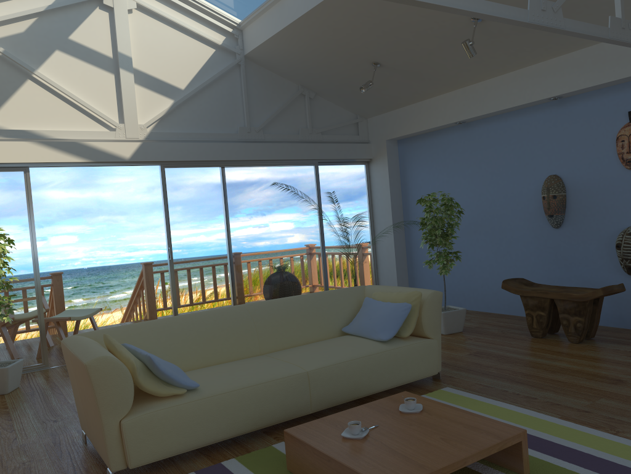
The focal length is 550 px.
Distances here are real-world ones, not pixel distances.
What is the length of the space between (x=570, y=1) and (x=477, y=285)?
3.19 metres

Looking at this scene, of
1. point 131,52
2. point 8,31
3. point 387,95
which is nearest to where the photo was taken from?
point 8,31

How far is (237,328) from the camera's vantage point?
3753 millimetres

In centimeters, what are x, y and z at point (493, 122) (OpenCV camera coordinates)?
(196, -126, 601)

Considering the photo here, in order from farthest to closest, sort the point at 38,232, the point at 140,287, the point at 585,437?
the point at 38,232 → the point at 140,287 → the point at 585,437

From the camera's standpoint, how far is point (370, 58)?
19.4 feet

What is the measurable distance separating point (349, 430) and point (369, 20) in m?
4.00

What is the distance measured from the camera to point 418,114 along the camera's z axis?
6.68 m

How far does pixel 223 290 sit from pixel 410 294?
3.02 m

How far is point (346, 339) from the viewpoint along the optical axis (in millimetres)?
3877

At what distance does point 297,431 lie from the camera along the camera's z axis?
104 inches

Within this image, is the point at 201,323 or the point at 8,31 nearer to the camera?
the point at 201,323

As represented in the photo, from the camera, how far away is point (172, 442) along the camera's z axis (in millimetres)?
2801

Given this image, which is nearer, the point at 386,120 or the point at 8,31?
the point at 8,31

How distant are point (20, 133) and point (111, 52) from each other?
4.17ft

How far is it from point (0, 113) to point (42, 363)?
2427 mm

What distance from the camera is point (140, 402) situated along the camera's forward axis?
2.89 metres

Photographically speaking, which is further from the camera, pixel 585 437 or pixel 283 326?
pixel 283 326

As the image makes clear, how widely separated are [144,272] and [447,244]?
4565 mm

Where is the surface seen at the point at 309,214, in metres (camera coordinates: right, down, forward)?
(-0.08, -0.29, 7.00)

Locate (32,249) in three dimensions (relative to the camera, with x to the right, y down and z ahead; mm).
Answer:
(-2750, 117, 5318)

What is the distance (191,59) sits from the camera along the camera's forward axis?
6.22 m

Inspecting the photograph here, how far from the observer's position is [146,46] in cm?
595
